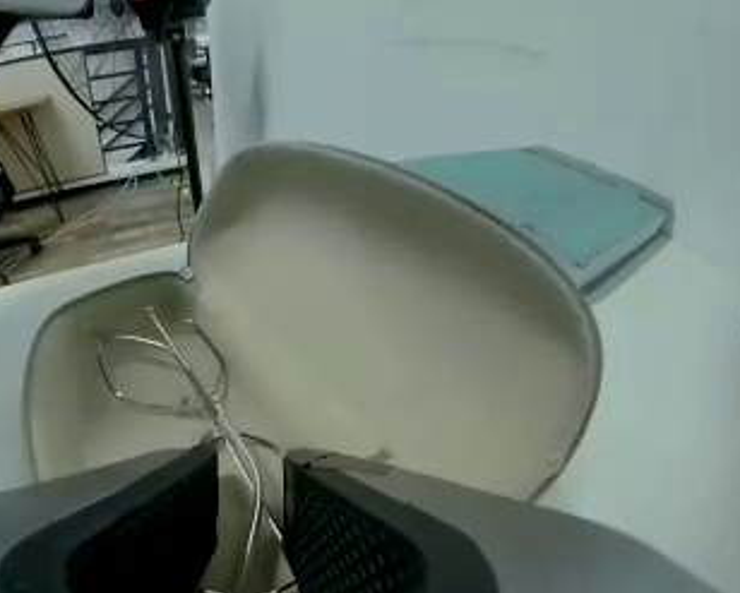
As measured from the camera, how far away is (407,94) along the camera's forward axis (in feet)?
1.83

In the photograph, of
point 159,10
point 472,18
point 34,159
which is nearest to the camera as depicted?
point 472,18

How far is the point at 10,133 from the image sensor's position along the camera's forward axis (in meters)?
1.26

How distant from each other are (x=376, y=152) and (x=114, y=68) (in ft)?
7.73

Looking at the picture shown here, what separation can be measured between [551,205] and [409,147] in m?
0.37

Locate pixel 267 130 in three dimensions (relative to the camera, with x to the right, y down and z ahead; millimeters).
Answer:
(-288, -506, 1002)

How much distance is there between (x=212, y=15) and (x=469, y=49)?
1.23 meters

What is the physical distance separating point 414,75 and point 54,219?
2260 mm

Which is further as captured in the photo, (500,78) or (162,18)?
(162,18)

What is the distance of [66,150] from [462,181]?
2469 mm

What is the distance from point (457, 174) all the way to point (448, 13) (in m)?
0.33

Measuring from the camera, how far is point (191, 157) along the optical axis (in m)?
0.93

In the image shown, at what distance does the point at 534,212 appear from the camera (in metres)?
0.26

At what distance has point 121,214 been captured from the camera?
1.79m

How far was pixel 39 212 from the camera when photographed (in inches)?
65.20

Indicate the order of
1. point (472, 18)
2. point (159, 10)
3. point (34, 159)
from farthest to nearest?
1. point (34, 159)
2. point (159, 10)
3. point (472, 18)

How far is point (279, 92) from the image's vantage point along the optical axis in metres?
0.87

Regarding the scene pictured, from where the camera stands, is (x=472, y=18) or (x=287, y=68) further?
(x=287, y=68)

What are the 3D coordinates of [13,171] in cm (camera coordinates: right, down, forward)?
(-208.1, -75.3, 139.8)

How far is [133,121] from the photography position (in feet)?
6.76

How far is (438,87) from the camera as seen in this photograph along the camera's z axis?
1.670 feet

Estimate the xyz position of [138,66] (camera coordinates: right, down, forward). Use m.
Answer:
(-1.492, -1.614, 1.846)

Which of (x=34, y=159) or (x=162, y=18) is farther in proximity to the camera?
(x=34, y=159)
